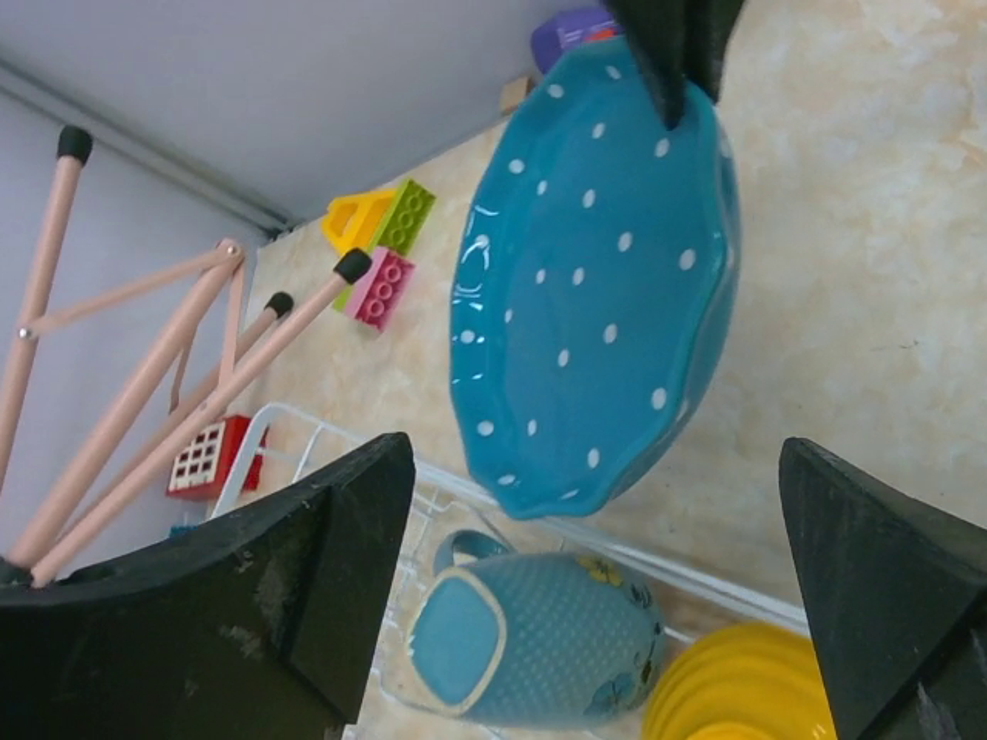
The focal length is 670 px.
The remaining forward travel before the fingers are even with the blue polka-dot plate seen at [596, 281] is 11.8 cm.
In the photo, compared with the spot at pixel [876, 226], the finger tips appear lower.
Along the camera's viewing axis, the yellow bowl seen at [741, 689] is 25.8 cm out.
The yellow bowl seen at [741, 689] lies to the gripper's right.
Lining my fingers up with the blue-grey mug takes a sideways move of 2.1 cm left.
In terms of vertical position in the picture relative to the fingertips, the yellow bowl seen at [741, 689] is further down.
